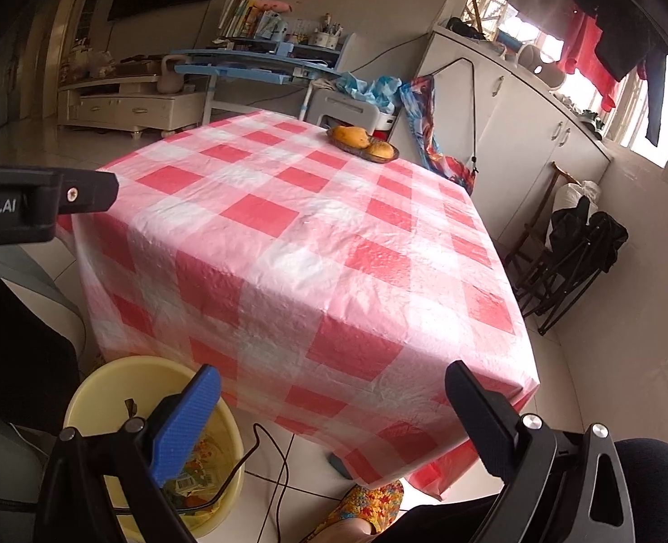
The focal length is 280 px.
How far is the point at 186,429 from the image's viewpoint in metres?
0.070

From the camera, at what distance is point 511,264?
1375 mm

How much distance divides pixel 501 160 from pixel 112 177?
148.7 centimetres

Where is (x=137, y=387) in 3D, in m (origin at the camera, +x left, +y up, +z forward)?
(0.254, -0.144, 0.265)

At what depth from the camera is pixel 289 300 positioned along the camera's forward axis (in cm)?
16.9

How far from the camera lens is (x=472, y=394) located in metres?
0.081

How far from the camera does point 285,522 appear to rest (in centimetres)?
32.4

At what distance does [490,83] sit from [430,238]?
120.9 centimetres

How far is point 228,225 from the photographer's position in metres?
0.204

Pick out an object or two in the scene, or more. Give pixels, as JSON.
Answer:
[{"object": "black cable", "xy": [286, 467]}]

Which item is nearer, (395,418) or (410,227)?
(395,418)

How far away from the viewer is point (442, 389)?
0.182 metres

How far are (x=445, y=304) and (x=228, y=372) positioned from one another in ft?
0.717

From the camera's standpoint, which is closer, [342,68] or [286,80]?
[286,80]

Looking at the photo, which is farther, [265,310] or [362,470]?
[362,470]

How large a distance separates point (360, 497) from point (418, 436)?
23.6cm

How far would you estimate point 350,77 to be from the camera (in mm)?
1055

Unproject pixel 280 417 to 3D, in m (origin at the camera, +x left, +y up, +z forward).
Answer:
(0.066, -0.179, 0.300)
